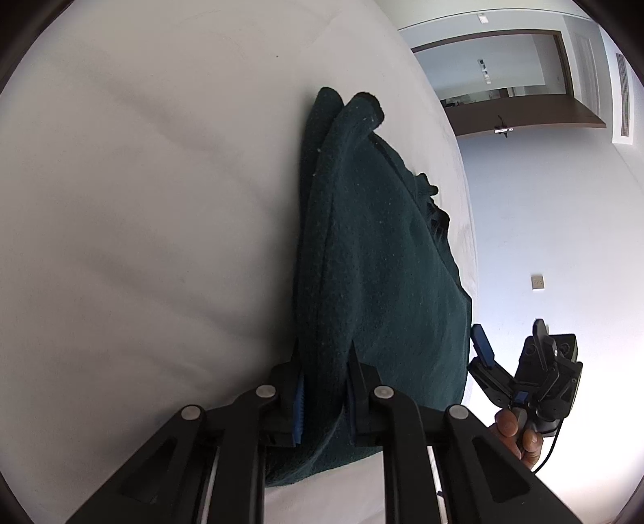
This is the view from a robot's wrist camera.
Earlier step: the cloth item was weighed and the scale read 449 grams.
Q1. Which object, point (x=311, y=143) or point (x=372, y=425), has more distance to the camera?
A1. Point (x=311, y=143).

Q2. the depth at the dark green sweater @ (x=384, y=282)?
A2. 6.4 inches.

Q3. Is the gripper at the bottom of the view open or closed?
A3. The gripper is partly open, with its jaws apart and dark green fabric between them.

Q4. What's the z-distance of the white bed @ (x=140, y=201) from the camera?
A4. 2.6 inches.

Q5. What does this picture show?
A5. A black gripper is at a folded dark green cloth item on a white sheet-like surface, with a hand holding another black gripper device at the right and a pale wall with an opening behind.

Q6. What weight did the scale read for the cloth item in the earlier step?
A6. The scale read 449 grams.

